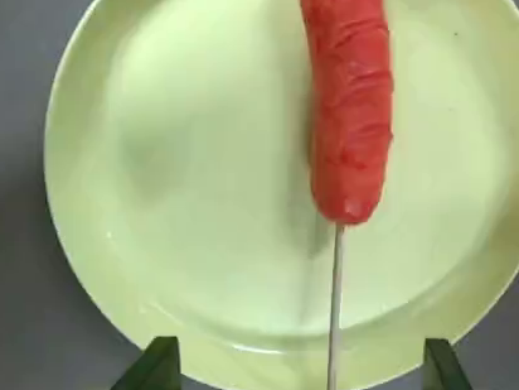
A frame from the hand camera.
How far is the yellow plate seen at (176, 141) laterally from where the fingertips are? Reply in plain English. The side-to-side move that centers the gripper on the yellow plate seen at (176, 141) is 0.05 m to the left.
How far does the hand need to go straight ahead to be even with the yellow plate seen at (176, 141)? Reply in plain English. The forward offset of the yellow plate seen at (176, 141) from the gripper's fingertips along the tool axis is 0.03 m.
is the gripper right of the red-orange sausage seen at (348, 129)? Nope.
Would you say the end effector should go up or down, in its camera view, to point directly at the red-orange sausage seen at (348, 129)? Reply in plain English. To point straight at the red-orange sausage seen at (348, 129), the robot's hand shifts in its camera picture up.
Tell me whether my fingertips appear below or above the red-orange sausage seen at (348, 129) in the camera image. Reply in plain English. The fingertips appear below the red-orange sausage seen at (348, 129) in the camera image.
